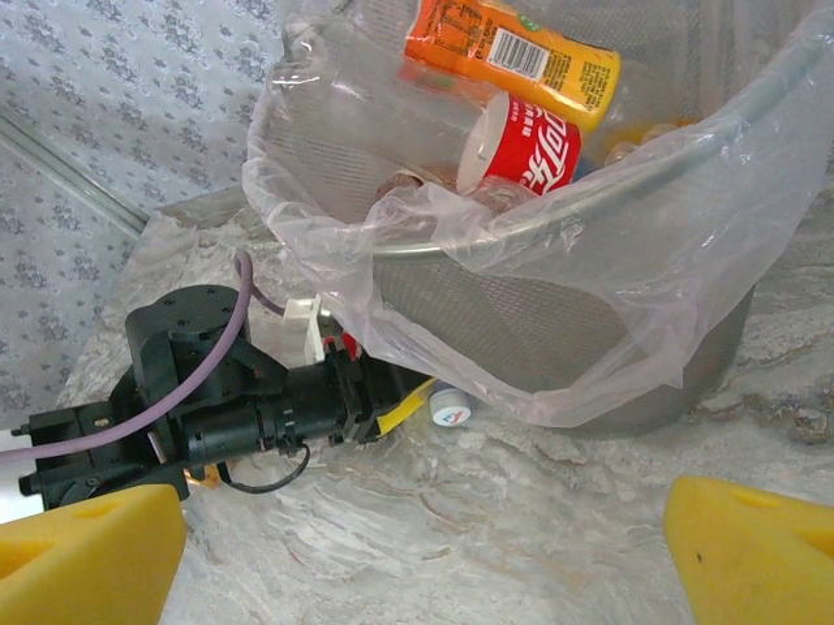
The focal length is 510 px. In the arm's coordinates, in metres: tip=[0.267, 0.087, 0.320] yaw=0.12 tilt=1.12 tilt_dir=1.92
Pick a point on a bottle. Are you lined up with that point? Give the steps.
Bottle: at (340, 87)
Where the gripper would land if it went straight down: (636, 624)
Error right in the image ~ -0.074 m
Error up in the image ~ 0.270 m
Image right, in the arm's axes = (cos(yaw), sin(yaw)) = (cos(0.12), sin(0.12)) = (0.993, 0.120)
Image up, in the arm's axes = (-sin(yaw), cos(yaw)) = (-0.120, 0.993)
Move = error right * image right + error up * image up = -0.074 * (0.993, 0.120) + 0.270 * (-0.120, 0.993) = (-0.106, 0.259) m
Target = tip + move = (0.267, 0.087) + (-0.106, 0.259) = (0.161, 0.346) m
Length of the move = sqrt((-0.106)**2 + 0.259**2) = 0.280 m
Lined up (within 0.02 m)? 0.280 >= 0.02, so no
